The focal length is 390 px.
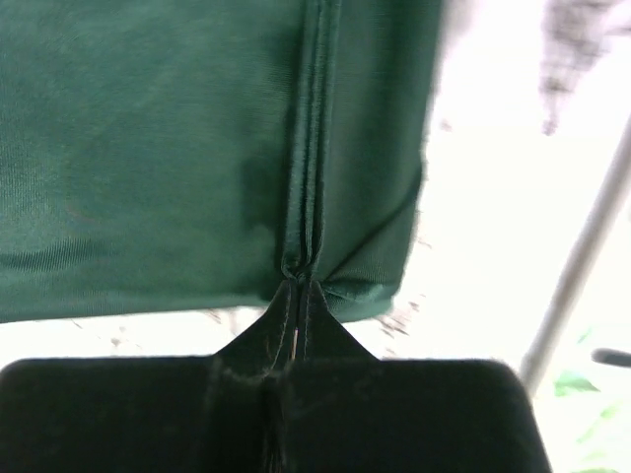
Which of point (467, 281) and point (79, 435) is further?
point (467, 281)

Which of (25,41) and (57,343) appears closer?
(25,41)

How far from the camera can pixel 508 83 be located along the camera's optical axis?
0.517ft

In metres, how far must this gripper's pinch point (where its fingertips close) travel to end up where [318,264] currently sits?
0.020

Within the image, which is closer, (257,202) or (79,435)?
(79,435)

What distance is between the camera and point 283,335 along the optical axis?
92 millimetres

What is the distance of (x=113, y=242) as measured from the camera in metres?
0.144

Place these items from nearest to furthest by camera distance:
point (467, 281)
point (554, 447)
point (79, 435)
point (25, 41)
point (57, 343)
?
1. point (79, 435)
2. point (25, 41)
3. point (57, 343)
4. point (467, 281)
5. point (554, 447)

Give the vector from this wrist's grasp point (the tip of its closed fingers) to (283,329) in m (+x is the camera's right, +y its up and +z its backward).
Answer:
(-0.003, -0.003, 0.054)

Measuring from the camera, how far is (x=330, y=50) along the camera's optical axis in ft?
0.451

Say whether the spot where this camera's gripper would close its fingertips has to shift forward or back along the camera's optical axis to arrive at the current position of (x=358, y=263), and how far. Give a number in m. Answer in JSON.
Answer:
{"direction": "forward", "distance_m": 0.021}

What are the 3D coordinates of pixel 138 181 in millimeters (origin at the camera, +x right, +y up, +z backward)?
(-64, 20, -138)

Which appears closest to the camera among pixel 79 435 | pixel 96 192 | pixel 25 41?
pixel 79 435

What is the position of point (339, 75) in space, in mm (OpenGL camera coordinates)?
(8, 60, -142)

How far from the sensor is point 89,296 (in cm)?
14.9

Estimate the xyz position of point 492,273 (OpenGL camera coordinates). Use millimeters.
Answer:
(91, -18, -201)

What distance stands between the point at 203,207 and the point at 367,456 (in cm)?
13.1

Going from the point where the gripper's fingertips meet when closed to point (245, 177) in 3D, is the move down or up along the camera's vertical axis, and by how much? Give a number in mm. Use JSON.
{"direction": "up", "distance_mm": 43}

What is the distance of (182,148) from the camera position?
0.138 metres

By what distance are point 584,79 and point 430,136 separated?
0.242ft

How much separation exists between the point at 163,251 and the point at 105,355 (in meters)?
0.060

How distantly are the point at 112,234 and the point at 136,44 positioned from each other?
0.066 meters

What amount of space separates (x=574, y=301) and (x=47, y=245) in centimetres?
25.9

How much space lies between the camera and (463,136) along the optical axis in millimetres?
163

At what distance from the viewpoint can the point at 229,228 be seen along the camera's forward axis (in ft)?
0.503

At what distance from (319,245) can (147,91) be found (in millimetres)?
84

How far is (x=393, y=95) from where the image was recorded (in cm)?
14.7
